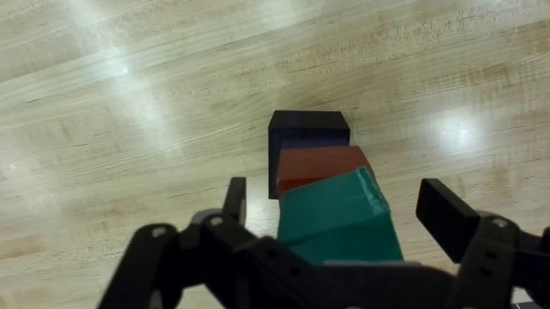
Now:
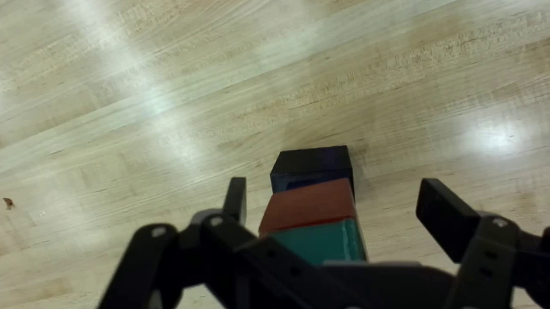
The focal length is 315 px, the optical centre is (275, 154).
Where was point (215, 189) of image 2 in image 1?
[206, 150]
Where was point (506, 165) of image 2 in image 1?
[487, 141]
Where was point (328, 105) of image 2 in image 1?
[327, 71]
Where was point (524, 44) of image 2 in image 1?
[517, 26]
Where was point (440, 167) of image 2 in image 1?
[426, 139]
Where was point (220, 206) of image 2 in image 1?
[209, 167]
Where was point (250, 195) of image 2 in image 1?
[240, 158]
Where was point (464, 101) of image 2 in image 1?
[456, 77]
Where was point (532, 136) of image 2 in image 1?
[513, 115]
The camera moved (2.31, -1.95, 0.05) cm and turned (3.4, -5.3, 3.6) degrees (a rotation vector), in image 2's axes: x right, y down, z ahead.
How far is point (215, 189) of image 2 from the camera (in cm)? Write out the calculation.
Same point in image 1: (206, 150)
Lens distortion: small
With the camera's turn undone = (206, 150) rotated by (-3.4, 5.3, -3.6) degrees = (236, 172)
Parallax in x = 236 - 215 = 21 px
Pixels from centre = 236 - 275 = -39 px
Depth = (focal length × move right - pixels from centre × move ahead) / parallax = (315 × 2.31 - (-39) × 0.05) / 21 = (727.65 - (-1.95)) / 21 = 729.6 / 21 = 34.7 cm
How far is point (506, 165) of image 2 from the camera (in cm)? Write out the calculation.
Same point in image 1: (487, 141)
Lens distortion: small
With the camera's turn undone = (487, 141) rotated by (-3.4, 5.3, -3.6) degrees = (531, 144)
Parallax in x = 531 - 506 = 25 px
Pixels from centre = 531 - 275 = 256 px
Depth = (focal length × move right - pixels from centre × move ahead) / parallax = (315 × 2.31 - 256 × 0.05) / 25 = (727.65 - 12.8) / 25 = 714.85 / 25 = 28.6 cm
